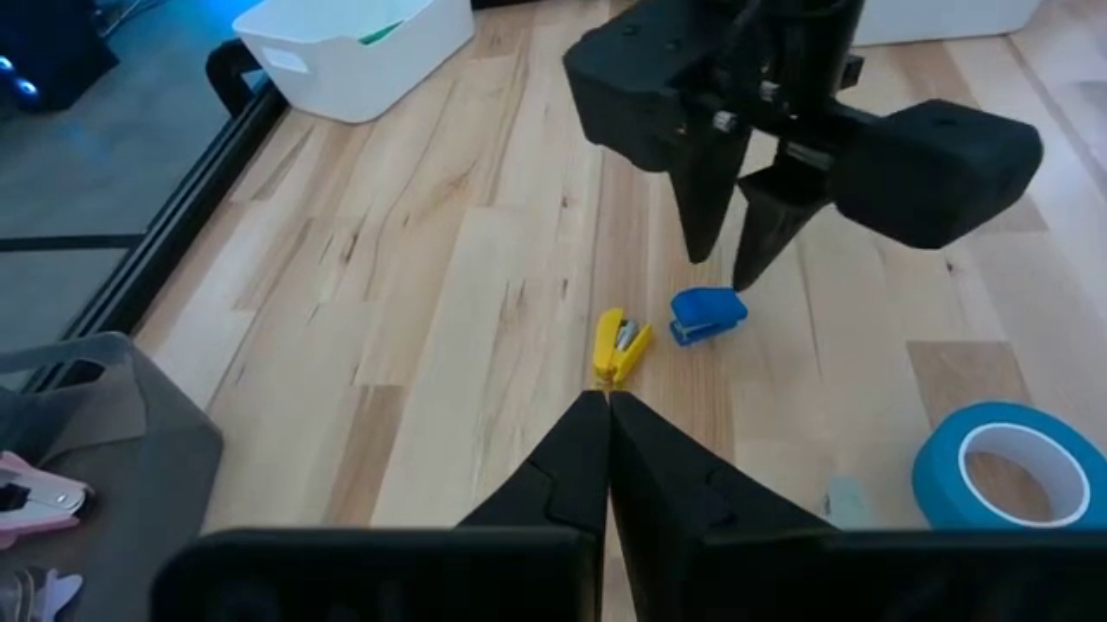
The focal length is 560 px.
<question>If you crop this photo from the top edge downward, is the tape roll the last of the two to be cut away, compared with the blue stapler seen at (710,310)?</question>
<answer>yes</answer>
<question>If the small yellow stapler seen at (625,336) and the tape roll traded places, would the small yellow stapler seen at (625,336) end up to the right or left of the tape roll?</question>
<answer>right</answer>
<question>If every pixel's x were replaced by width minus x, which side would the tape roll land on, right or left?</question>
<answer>left</answer>
